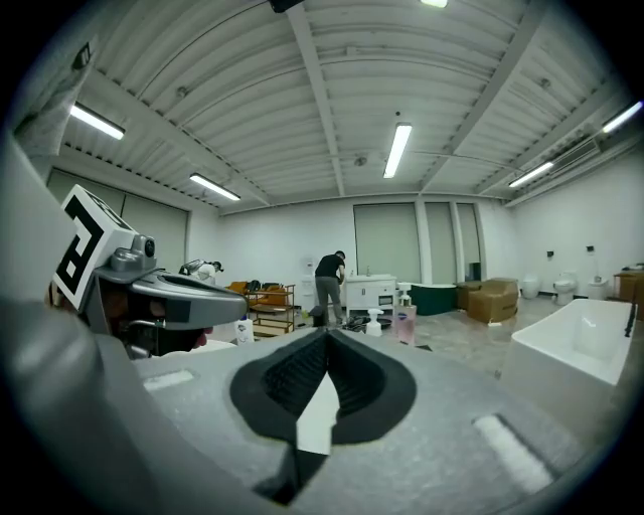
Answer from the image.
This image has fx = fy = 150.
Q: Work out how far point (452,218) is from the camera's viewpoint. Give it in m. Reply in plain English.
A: Somewhere near 3.2 metres.
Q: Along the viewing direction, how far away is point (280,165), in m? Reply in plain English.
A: Roughly 2.5 metres.
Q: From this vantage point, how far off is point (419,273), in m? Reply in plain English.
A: I'd estimate 3.3 metres.
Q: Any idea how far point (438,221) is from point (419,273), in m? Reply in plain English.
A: ~1.4 metres
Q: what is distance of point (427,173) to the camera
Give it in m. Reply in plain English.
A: 2.6 metres.
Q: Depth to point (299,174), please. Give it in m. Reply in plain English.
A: It's 2.8 metres away.
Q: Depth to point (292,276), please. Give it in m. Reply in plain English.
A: I'd estimate 3.7 metres.
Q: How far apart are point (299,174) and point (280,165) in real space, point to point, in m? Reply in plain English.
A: They're about 0.5 metres apart.
